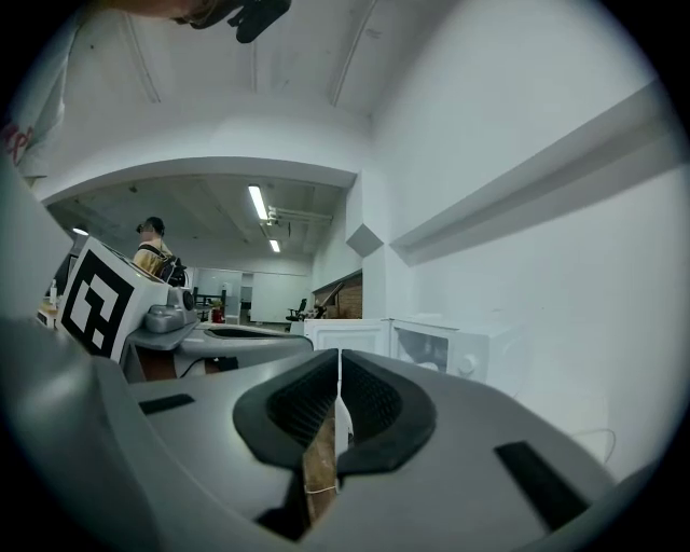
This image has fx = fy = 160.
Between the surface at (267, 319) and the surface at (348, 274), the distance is 477 cm.
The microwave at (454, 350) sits 33 cm from the camera.
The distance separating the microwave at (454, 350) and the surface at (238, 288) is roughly 654 cm.
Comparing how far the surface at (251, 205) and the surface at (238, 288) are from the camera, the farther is the surface at (238, 288).
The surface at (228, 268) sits 528 cm from the camera.
